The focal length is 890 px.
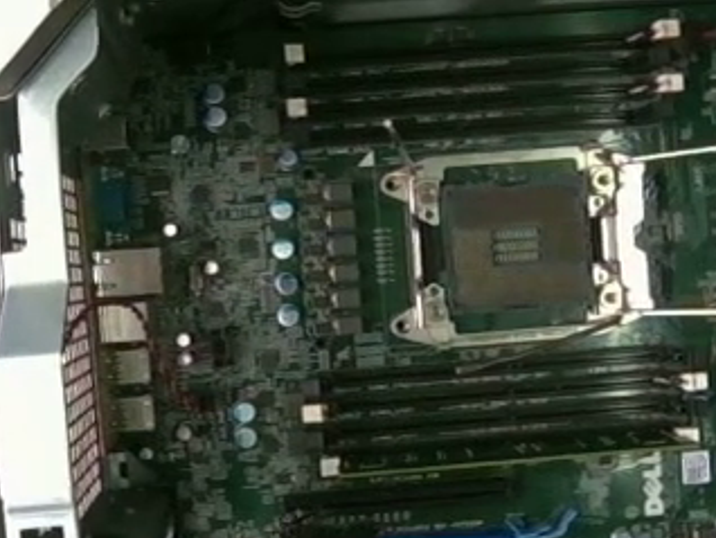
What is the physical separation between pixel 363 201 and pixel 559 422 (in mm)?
116

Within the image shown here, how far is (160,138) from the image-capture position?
0.344 m

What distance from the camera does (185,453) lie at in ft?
1.131

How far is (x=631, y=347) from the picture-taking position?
36.2cm

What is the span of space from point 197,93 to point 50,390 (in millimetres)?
179

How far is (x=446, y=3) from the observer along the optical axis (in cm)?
34.2

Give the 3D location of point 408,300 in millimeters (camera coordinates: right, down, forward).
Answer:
(19, 13, 353)

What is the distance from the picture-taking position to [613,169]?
0.359 metres

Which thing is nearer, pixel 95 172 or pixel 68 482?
pixel 68 482

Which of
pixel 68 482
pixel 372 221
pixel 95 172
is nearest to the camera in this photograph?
pixel 68 482

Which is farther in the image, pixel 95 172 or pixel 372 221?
pixel 372 221

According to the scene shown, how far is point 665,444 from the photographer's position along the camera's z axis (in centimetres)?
35.4

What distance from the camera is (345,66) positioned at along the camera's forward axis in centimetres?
34.5

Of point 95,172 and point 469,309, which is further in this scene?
point 469,309

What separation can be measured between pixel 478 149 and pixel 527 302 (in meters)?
0.063

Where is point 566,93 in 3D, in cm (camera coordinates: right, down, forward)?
(8.1, -6.9, 35.9)

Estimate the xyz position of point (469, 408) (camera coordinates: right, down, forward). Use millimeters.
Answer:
(43, 55, 354)

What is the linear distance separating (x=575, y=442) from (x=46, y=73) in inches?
9.63

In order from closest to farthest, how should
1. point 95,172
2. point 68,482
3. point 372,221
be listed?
point 68,482 → point 95,172 → point 372,221

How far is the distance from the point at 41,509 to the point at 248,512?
16.2cm

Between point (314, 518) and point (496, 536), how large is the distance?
7.2 cm

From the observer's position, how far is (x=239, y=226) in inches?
13.66

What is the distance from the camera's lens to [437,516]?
0.354 m
